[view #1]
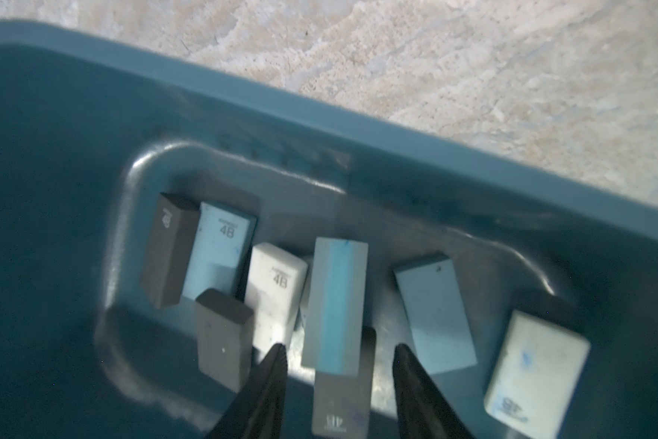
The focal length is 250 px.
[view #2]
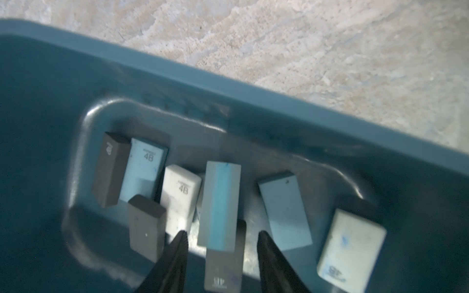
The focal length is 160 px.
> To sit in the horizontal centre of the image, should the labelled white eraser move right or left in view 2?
Left
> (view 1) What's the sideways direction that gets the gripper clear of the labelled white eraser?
Left
